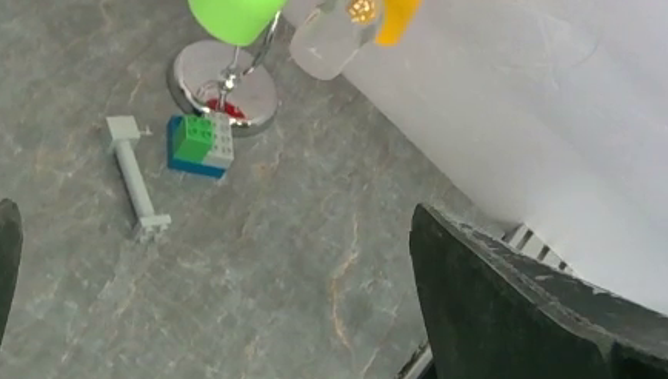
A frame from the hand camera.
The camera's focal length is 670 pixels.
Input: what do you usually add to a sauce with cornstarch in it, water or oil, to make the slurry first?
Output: cold water
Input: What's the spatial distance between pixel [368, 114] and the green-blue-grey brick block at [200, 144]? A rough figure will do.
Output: 33 cm.
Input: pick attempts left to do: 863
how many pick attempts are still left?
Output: there are 863 pick attempts left.
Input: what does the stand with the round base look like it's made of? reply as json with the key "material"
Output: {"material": "shiny metal"}
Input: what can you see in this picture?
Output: there's a metal stand with cups, a small stack of toy bricks, a pale grey pillar-like piece, a white slatted thing and dark gripper fingers on a grey marbled surface.
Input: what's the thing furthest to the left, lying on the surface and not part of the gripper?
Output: a pale grey pillar-like piece
